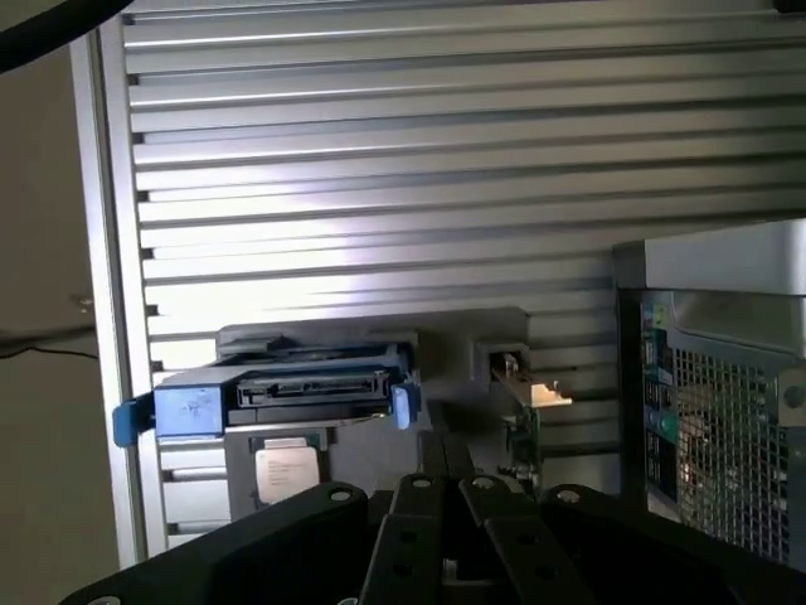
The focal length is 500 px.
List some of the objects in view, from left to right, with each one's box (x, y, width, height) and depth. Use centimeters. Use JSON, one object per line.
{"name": "white square chip", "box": [256, 447, 64, 57], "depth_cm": 33.5}
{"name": "silver computer case", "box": [615, 221, 191, 349], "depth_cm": 25.5}

